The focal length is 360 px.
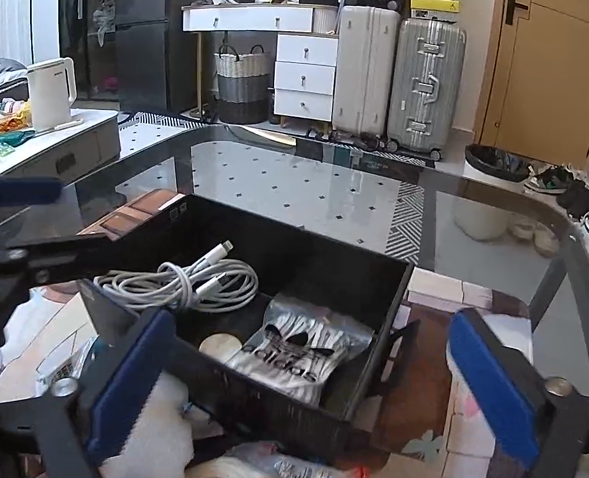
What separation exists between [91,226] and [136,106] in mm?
2296

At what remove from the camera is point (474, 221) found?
1.548 ft

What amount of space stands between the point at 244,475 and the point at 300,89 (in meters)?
1.99

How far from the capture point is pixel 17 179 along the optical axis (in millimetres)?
180

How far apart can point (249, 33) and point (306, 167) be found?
202.9 cm

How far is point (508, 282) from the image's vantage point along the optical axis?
0.35 metres

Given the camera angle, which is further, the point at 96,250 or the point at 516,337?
the point at 516,337

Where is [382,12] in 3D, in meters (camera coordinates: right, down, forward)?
(0.430, -1.125, 1.502)

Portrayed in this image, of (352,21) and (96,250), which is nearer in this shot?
(96,250)

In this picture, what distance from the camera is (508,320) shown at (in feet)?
0.89

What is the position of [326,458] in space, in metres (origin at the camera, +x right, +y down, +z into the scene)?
(0.014, 0.107, 0.152)

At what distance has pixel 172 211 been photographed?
261 millimetres

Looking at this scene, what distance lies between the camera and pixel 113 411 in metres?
0.07

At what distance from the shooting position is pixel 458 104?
2037 millimetres

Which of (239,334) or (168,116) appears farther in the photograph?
(168,116)

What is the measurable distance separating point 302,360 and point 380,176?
39.7cm

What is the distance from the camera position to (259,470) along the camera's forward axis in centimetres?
12.9

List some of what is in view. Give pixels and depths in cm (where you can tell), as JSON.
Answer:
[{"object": "bagged laces", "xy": [295, 351]}, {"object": "black box", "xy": [352, 271], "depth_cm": 23.5}]
